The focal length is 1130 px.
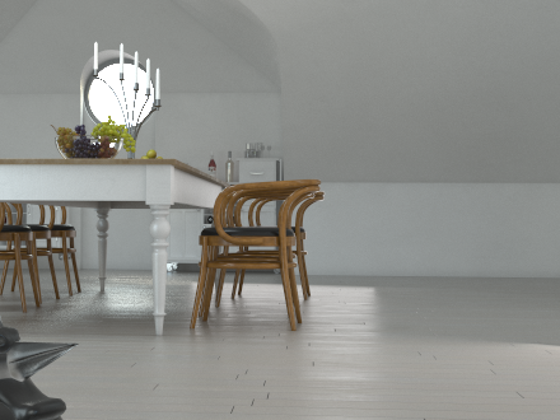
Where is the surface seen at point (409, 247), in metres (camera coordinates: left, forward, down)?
(-1.24, 11.07, 0.37)

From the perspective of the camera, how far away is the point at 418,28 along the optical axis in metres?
9.45

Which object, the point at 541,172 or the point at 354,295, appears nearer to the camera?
the point at 354,295

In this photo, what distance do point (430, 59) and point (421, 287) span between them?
197 cm

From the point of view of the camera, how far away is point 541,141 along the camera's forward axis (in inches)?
416

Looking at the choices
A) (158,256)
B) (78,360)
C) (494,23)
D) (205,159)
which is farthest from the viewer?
(205,159)

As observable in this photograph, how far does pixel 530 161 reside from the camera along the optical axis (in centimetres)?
1079

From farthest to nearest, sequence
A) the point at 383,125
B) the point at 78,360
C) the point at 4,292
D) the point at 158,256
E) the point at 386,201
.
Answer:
the point at 386,201
the point at 383,125
the point at 4,292
the point at 158,256
the point at 78,360

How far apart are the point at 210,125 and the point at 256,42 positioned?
5.79 ft

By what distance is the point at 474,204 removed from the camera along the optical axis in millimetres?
11063

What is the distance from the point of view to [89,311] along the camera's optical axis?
6.40 m

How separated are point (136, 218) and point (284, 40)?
3269mm

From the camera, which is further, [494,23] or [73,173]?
[494,23]

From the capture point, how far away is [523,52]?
965 centimetres

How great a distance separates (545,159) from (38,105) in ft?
17.1

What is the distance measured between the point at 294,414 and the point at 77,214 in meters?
9.12

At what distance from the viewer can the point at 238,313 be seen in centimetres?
636

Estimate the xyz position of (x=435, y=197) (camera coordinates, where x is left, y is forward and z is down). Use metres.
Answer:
(-1.50, 11.07, -0.12)

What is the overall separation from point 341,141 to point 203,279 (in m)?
5.32

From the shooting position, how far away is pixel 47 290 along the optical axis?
821 cm

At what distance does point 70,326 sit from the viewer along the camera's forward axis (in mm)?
5465

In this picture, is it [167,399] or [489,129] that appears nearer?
[167,399]

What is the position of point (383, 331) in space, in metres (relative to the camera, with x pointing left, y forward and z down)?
(-0.49, 5.43, 0.58)
